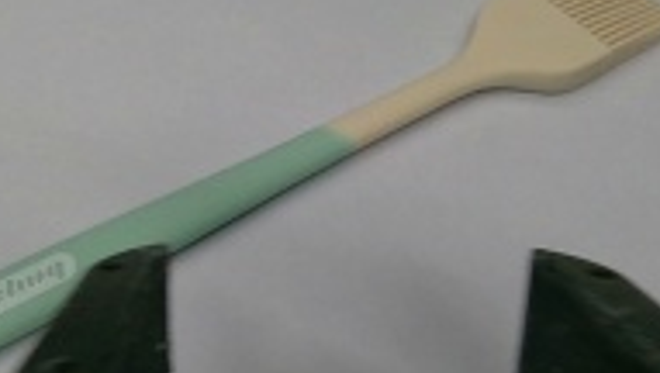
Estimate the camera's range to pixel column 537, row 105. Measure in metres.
0.186
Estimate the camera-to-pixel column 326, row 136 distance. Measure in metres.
0.174
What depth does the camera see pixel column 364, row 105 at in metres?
0.180
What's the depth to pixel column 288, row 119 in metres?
0.182
